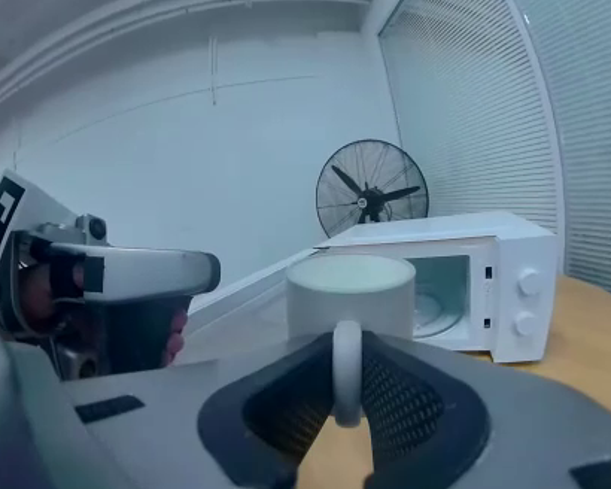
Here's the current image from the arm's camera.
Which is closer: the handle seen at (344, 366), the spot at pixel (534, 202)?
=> handle seen at (344, 366)
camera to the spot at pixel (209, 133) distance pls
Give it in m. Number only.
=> 1.61
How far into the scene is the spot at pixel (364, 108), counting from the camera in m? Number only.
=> 1.61
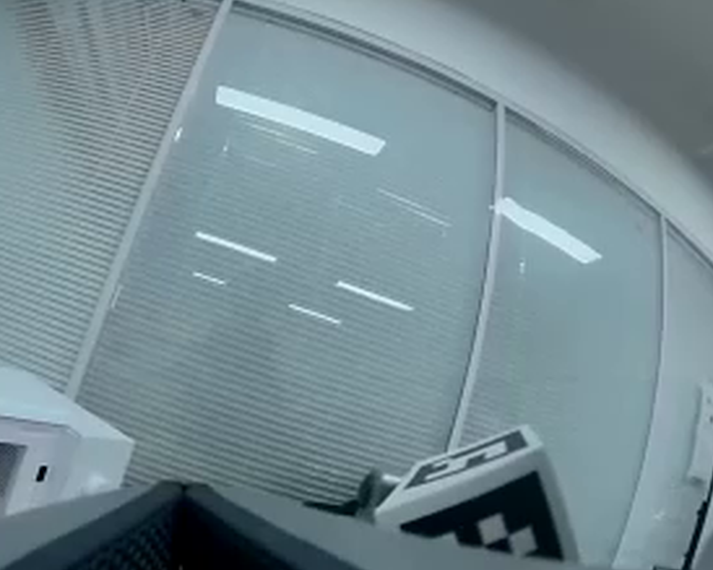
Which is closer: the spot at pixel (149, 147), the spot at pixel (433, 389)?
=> spot at pixel (149, 147)
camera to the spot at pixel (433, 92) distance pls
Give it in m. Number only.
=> 1.50
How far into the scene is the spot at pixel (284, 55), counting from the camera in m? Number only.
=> 1.28
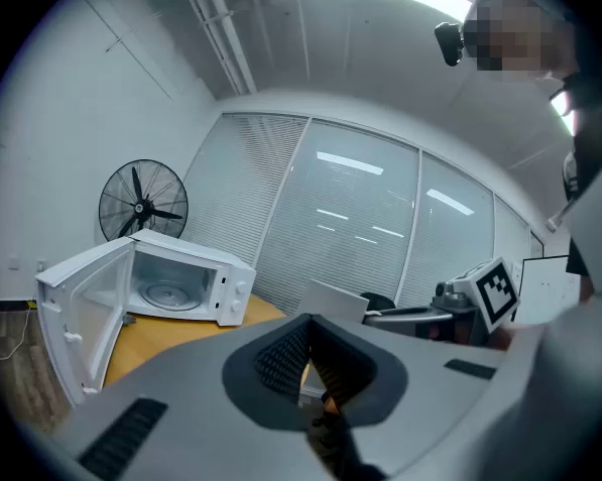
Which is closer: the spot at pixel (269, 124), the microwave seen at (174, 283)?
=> microwave seen at (174, 283)
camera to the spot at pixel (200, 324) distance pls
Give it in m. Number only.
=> 0.47
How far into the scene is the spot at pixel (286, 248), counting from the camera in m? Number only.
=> 1.10
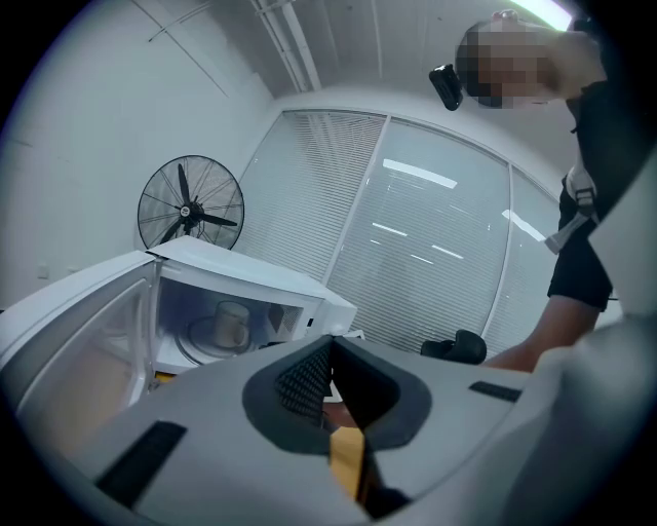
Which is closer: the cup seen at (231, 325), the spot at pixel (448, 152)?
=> cup seen at (231, 325)
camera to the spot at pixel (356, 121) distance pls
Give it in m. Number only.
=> 1.04
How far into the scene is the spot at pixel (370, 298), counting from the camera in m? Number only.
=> 0.88
